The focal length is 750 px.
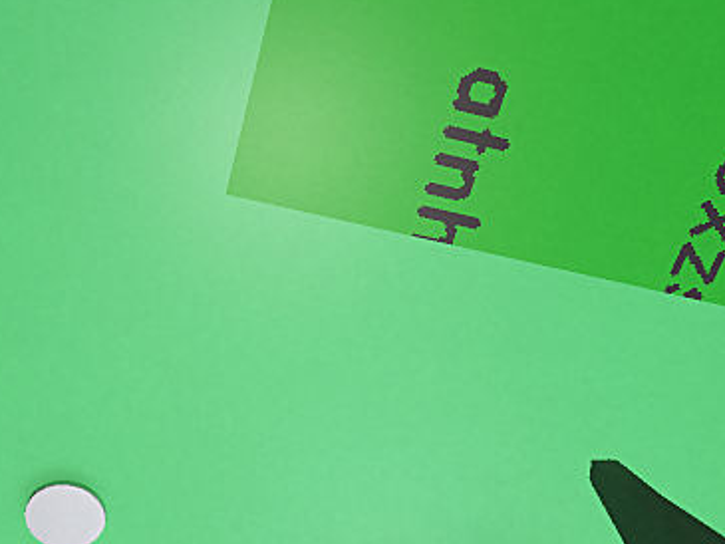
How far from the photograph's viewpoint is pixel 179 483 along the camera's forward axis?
21.0cm

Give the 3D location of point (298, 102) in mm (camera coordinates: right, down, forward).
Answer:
(-15, -40, 174)

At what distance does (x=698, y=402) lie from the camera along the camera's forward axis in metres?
0.225

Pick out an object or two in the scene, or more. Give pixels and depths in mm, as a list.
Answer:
- coin (66, 515): 206 mm

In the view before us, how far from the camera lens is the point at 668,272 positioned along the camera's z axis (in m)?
0.207

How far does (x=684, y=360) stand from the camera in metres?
0.219

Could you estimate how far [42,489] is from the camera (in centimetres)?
20.2

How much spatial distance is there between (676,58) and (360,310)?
0.312 ft

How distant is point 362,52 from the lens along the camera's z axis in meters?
0.172

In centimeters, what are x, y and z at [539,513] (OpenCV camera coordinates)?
(5.0, 7.0, 23.2)

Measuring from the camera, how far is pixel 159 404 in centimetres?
19.9

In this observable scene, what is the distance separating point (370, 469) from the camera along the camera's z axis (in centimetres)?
21.7
